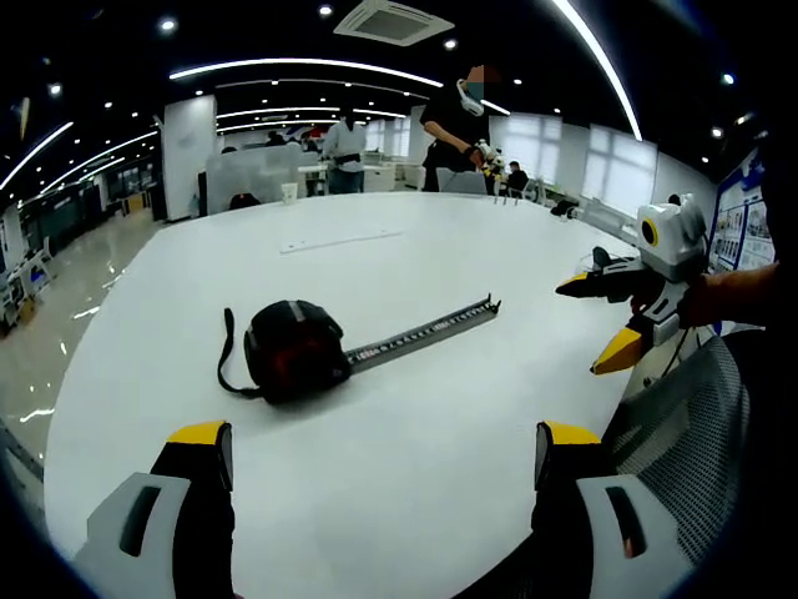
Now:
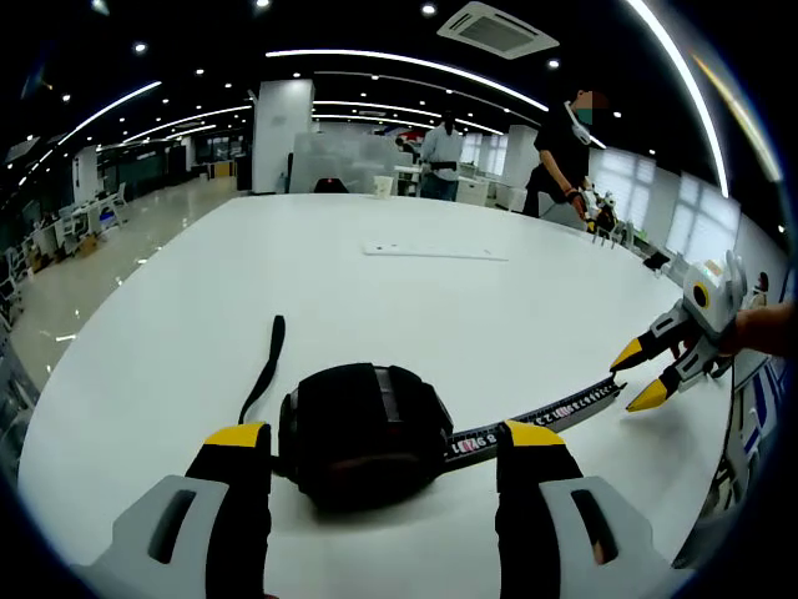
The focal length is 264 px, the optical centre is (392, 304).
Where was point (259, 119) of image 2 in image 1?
[167, 143]
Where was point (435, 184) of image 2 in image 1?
[342, 177]
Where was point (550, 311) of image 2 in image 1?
[436, 265]
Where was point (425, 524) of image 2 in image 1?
[350, 408]
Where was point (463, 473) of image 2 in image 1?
[368, 373]
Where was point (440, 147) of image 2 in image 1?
[342, 142]
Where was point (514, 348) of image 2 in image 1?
[402, 294]
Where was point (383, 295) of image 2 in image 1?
[298, 279]
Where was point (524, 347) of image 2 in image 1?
[410, 292]
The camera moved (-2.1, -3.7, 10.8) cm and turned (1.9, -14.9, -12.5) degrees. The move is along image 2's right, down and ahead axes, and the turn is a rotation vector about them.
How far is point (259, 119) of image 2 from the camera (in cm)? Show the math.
In image 1: (167, 143)
Lens distortion: too large to triangulate
Estimated depth ≈ 344.4 cm
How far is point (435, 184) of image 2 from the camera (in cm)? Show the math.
In image 1: (342, 177)
Lens distortion: too large to triangulate
Estimated depth ≈ 267.5 cm
